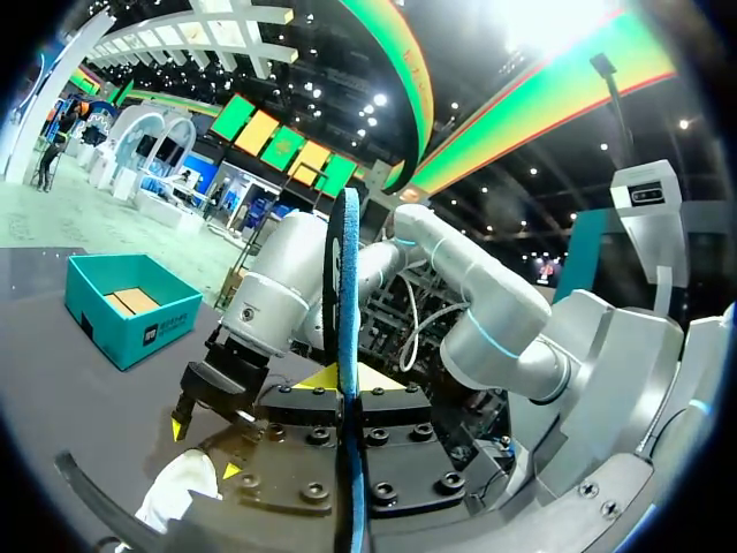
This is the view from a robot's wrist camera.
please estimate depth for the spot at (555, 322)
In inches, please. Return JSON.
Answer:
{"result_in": 16.4}
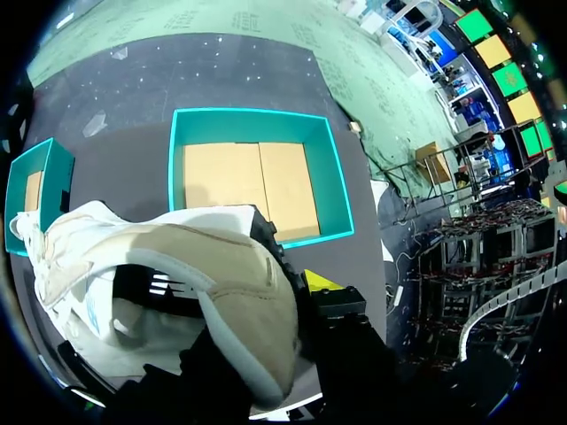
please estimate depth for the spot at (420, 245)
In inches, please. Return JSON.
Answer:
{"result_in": 78.1}
